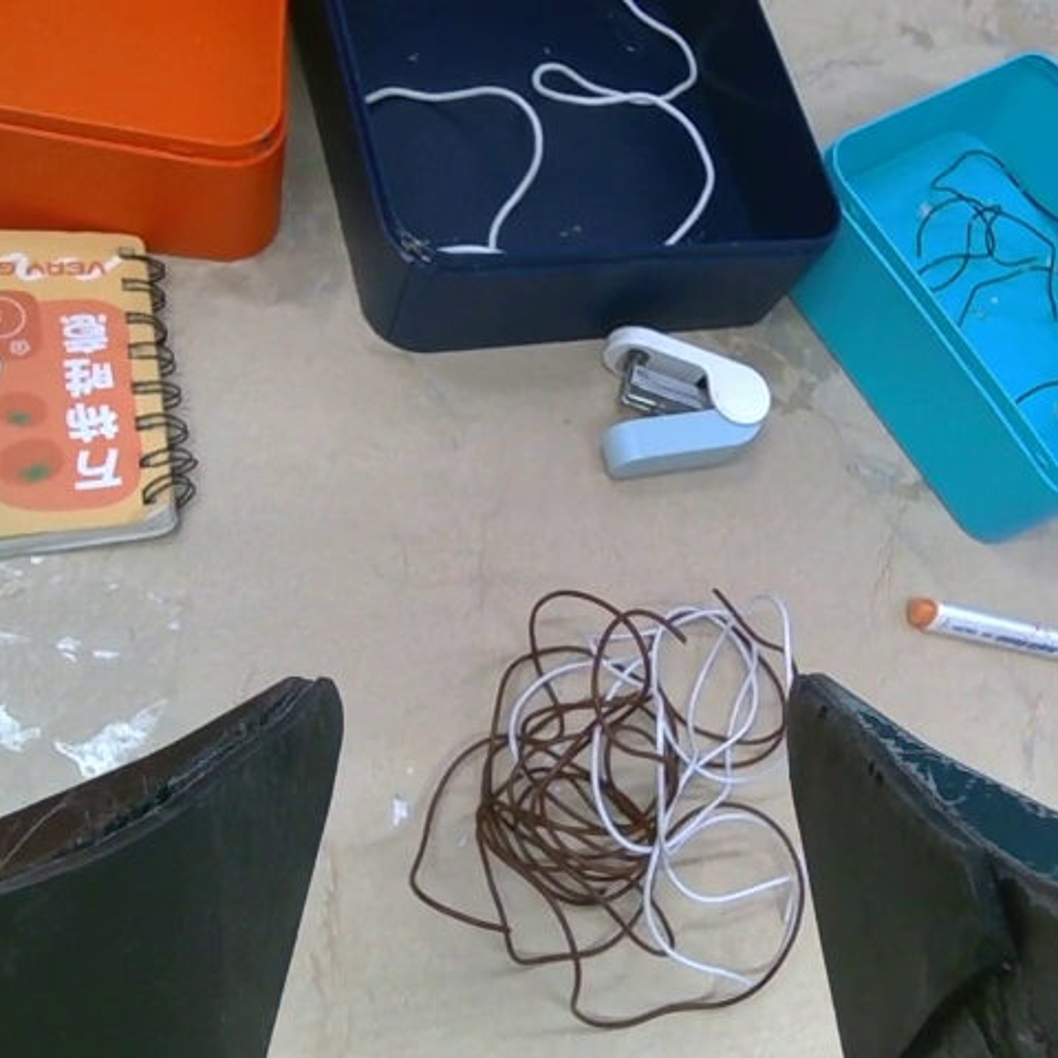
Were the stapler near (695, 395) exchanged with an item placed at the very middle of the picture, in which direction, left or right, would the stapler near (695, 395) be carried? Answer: Left.
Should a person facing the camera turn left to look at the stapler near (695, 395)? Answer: Yes.
